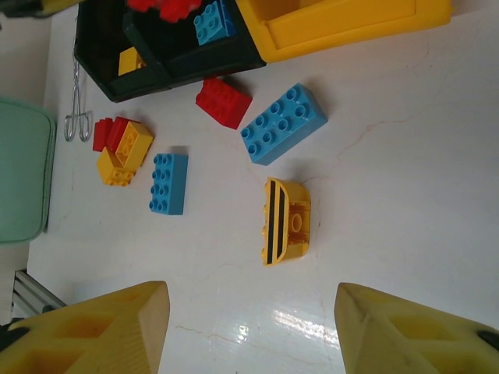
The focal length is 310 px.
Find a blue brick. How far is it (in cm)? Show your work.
Location: (295, 116)
Edge pixels: (247, 150), (315, 100)
Size in the image = √((315 − 247)² + (150 − 100)²) = 84 px
True size ≈ 6.4 cm
Distance from the camera = focal length × true size ÷ size in the image = 310 × 6.4 ÷ 84 = 23.6 cm
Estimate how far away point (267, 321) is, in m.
0.25
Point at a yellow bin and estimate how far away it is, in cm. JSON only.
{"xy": [288, 29], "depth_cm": 20.5}
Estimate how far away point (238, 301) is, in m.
0.27
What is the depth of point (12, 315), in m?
0.68
